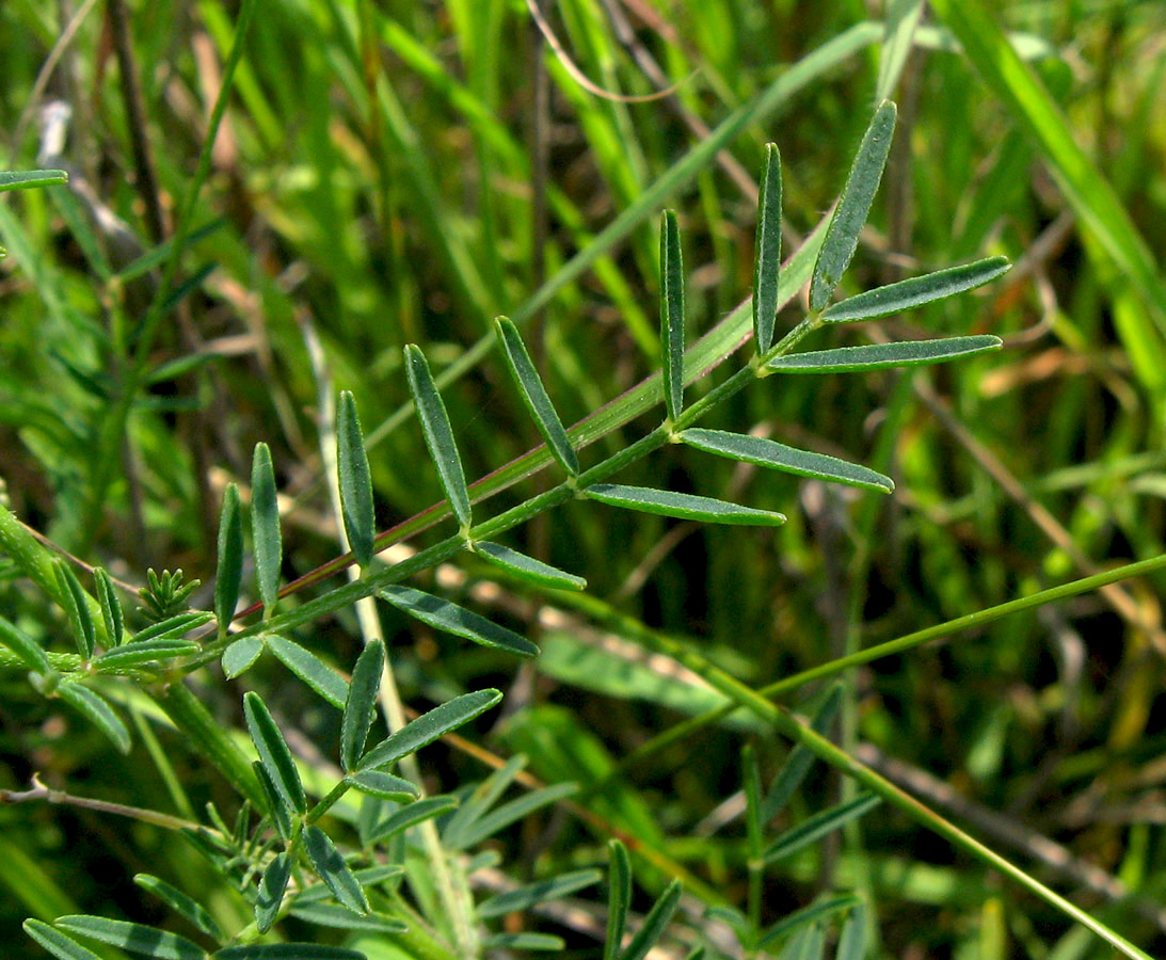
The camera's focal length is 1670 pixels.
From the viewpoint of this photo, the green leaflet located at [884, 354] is 0.134 metres away.
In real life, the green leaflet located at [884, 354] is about 0.019 metres long.
